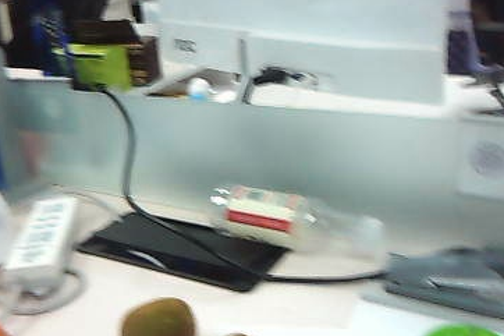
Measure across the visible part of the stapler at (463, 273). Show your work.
Real span ≈ 5.8 cm
Endpoints: (456, 308), (468, 249)
Apparent span = sqrt((468 - 456)^2 + (308 - 249)^2) = 60 px
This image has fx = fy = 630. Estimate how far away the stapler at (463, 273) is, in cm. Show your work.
Depth = focal length * real span / apparent span = 630 * 5.8 / 60 = 60.9 cm
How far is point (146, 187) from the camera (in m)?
0.93
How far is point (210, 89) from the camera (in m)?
1.26
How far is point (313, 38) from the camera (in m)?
0.87
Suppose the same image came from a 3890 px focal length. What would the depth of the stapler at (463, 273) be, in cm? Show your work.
Depth = focal length * real span / apparent span = 3890 * 5.8 / 60 = 376.0 cm
